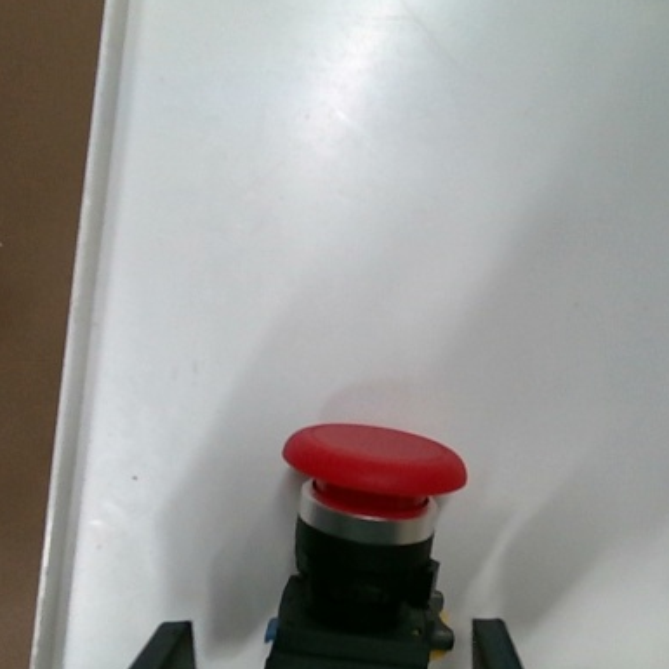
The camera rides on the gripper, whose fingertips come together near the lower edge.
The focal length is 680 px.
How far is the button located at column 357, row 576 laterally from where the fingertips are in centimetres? 0.7 cm right.
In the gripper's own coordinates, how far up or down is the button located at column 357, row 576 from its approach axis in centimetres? 2.9 cm up.
